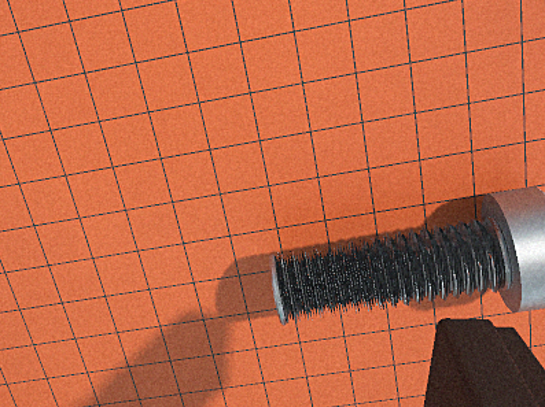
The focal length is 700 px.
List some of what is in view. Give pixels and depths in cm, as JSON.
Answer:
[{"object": "bolt", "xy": [442, 262], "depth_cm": 14.6}]

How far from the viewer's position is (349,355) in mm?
177

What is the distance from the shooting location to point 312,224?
16.0cm

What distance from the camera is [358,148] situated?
0.497 feet

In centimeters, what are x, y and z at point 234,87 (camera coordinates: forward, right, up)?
(14.4, -0.8, 2.4)

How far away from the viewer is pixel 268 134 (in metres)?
0.149

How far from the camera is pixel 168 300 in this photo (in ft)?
0.551

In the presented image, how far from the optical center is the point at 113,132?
0.484ft

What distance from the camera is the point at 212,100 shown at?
0.145 meters

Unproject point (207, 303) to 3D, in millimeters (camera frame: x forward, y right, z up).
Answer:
(169, -16, -24)

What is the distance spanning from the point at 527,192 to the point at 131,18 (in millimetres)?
87

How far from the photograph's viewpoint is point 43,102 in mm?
144
